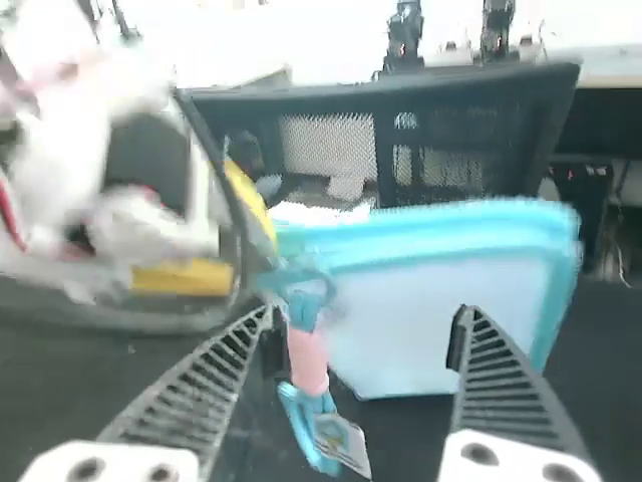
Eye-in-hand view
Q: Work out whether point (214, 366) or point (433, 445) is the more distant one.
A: point (433, 445)
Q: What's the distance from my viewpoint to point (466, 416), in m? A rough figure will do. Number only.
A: 0.09
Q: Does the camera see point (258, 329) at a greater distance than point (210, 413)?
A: yes
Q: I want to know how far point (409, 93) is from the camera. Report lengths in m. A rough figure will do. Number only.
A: 0.43
